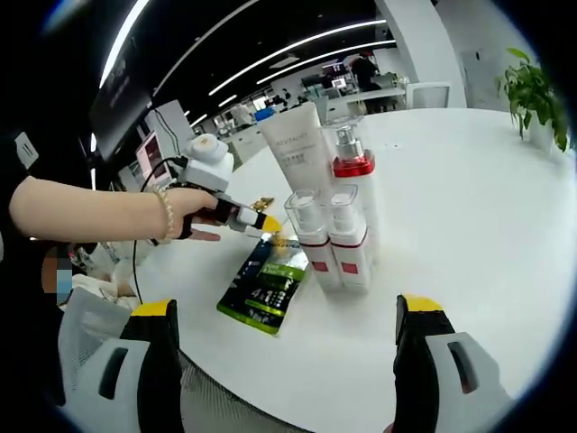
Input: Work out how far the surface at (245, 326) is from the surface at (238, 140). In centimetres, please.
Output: 308.6 cm
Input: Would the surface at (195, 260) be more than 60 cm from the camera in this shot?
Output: No
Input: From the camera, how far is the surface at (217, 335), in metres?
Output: 0.210 m
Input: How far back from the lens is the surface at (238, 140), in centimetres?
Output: 286.8 cm
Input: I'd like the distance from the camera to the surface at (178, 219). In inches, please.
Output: 8.6 in
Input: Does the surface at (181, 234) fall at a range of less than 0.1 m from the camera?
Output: No
